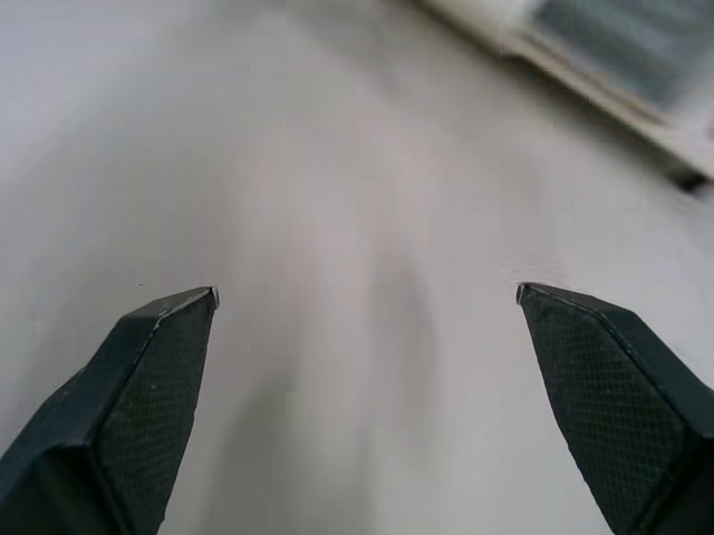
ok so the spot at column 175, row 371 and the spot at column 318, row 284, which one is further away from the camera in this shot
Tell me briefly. The spot at column 318, row 284, I'd say.
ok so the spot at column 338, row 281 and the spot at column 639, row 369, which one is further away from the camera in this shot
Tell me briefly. The spot at column 338, row 281, I'd say.
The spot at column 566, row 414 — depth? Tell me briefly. I'd say 81 millimetres.
